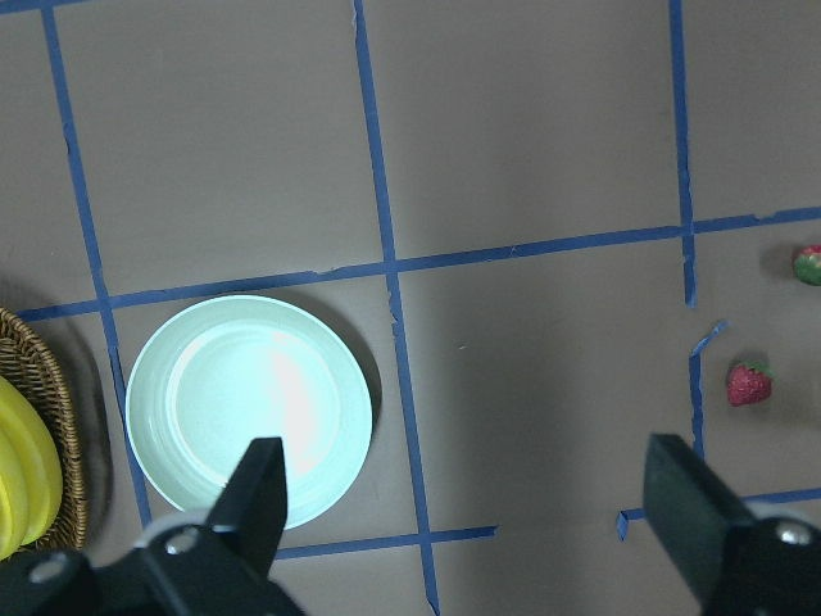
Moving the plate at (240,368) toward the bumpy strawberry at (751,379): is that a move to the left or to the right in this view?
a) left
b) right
b) right
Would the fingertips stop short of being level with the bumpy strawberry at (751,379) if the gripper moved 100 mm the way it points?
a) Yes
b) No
a) Yes
